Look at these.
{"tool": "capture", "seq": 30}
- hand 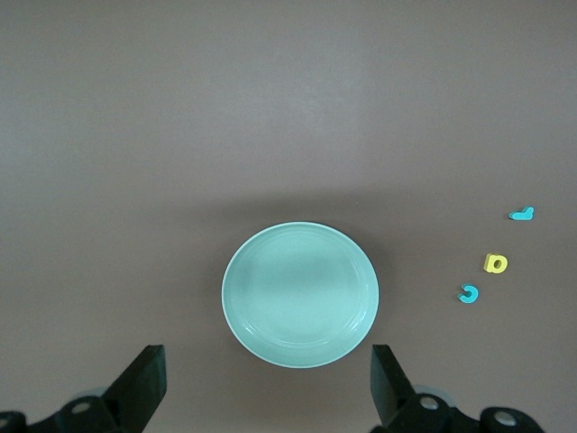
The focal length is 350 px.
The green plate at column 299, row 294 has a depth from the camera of 0.460 m.
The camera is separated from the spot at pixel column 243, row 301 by 0.457 m.
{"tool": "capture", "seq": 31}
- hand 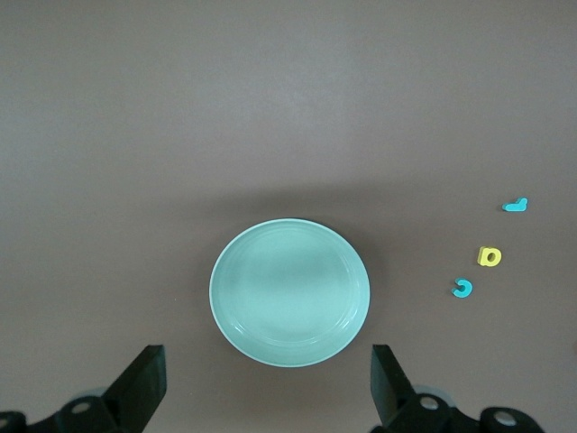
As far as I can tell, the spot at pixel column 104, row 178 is 0.425 m from the camera.
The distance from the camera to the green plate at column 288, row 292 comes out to 0.451 m.
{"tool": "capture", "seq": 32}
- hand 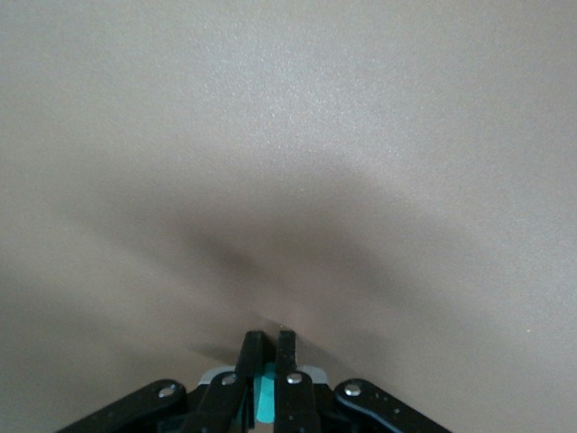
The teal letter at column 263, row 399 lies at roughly 0.140 m from the camera.
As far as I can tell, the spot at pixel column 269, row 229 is 0.147 m from the camera.
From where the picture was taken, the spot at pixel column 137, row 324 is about 0.155 m away.
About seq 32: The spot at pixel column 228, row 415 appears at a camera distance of 0.092 m.
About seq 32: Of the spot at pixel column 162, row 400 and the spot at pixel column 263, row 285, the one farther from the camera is the spot at pixel column 263, row 285.
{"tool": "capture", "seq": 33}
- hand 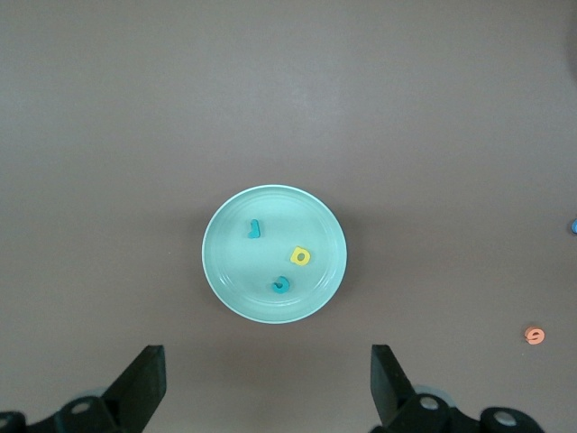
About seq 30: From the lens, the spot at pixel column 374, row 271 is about 0.427 m away.
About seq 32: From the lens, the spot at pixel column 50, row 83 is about 0.139 m away.
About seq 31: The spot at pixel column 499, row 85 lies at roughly 0.398 m from the camera.
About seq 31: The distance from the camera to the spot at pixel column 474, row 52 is 0.391 m.
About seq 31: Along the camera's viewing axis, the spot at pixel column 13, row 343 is 0.476 m out.
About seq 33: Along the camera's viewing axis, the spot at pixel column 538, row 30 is 0.448 m out.
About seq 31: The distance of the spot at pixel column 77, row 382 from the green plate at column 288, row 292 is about 0.331 m.
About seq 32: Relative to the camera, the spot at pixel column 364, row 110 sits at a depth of 0.139 m.
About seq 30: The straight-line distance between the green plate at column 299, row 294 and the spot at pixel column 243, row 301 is 0.074 m.
